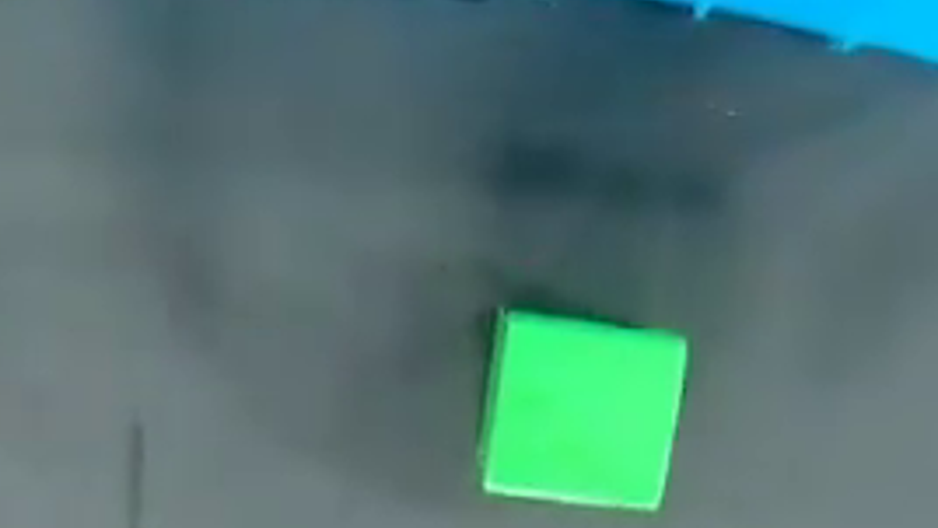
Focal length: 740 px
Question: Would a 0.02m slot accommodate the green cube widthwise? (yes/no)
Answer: No.

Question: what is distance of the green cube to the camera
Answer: 0.117m.

